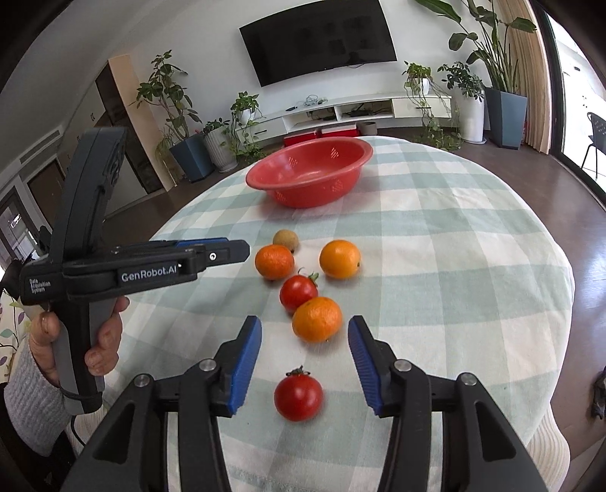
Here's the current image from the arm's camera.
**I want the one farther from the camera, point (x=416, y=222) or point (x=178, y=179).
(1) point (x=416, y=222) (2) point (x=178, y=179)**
(2) point (x=178, y=179)

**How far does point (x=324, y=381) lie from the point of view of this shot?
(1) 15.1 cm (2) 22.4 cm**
(1) 15.1 cm

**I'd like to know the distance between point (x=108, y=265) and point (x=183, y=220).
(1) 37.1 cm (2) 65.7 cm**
(1) 37.1 cm

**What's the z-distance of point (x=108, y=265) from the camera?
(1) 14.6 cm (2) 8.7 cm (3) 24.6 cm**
(2) 8.7 cm

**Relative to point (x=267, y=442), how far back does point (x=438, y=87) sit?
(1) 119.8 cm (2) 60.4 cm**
(1) 119.8 cm

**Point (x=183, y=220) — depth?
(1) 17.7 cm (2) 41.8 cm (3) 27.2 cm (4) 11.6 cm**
(2) 41.8 cm

